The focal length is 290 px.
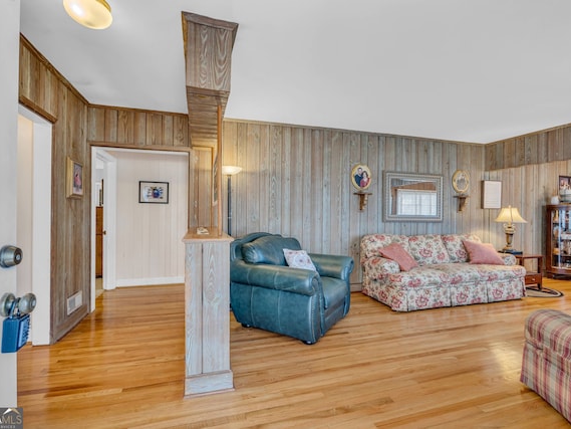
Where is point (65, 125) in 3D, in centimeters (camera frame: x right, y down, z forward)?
(-206, -84, 269)

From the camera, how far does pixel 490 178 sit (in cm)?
509

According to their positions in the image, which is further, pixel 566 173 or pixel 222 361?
pixel 566 173

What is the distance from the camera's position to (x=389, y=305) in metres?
3.56

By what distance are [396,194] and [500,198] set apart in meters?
2.11

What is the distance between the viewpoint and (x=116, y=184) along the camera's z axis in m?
4.37

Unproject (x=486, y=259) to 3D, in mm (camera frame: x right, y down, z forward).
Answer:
(2829, 637, 4174)

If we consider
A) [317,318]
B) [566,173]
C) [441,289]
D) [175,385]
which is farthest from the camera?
[566,173]

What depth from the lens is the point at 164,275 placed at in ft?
15.2

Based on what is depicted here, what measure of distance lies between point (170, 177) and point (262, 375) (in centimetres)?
354

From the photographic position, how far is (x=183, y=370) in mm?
2132

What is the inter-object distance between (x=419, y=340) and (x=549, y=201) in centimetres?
497

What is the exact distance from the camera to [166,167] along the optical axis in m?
4.61

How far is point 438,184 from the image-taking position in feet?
15.5

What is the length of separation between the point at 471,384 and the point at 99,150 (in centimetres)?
423

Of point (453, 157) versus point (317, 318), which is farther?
point (453, 157)

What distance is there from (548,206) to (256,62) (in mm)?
6078

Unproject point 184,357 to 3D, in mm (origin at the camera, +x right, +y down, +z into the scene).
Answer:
(-817, 1146, 2330)

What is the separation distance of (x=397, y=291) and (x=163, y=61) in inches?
132

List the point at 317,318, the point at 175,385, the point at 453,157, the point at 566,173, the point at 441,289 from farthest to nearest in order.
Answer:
1. the point at 566,173
2. the point at 453,157
3. the point at 441,289
4. the point at 317,318
5. the point at 175,385

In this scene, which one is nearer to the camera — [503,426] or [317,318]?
[503,426]

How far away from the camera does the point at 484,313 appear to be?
11.3ft

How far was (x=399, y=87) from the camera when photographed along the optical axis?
9.41 ft
